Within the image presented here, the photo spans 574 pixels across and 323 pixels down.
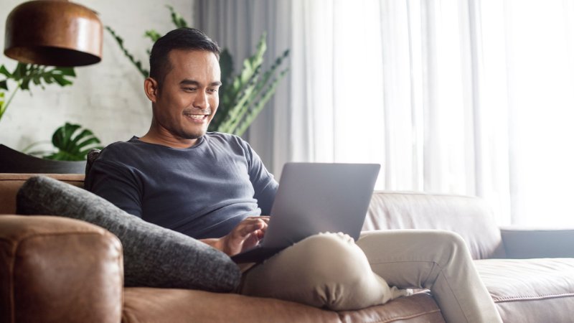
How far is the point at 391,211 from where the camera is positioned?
2.39 metres

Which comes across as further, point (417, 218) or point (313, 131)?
point (313, 131)

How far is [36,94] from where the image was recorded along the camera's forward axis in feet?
12.8

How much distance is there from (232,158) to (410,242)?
0.65m

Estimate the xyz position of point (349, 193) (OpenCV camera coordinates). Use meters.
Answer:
(0.14, 0.07, 1.34)

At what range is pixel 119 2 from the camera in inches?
169

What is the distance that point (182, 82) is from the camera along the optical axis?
1751 millimetres

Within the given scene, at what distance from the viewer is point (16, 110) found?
3797 mm

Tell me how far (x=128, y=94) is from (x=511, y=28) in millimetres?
2663

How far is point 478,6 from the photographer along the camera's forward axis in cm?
300

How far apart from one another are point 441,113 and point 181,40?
5.83 feet

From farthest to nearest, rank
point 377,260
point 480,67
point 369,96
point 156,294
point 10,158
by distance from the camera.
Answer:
point 369,96 → point 480,67 → point 10,158 → point 377,260 → point 156,294

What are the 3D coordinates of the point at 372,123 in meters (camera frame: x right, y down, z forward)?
(0.50, -0.22, 3.53)

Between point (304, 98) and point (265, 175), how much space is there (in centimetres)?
204

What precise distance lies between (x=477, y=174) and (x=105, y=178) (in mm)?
2032

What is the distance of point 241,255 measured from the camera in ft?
4.21

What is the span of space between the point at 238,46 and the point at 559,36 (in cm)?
228

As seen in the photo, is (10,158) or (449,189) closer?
(10,158)

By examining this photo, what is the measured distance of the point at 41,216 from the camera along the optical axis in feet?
3.26

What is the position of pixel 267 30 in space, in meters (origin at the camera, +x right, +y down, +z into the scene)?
(-0.13, -0.91, 4.20)

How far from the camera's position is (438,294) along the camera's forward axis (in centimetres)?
138

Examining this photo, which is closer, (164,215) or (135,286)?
(135,286)

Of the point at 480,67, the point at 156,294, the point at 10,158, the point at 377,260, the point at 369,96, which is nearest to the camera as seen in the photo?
the point at 156,294
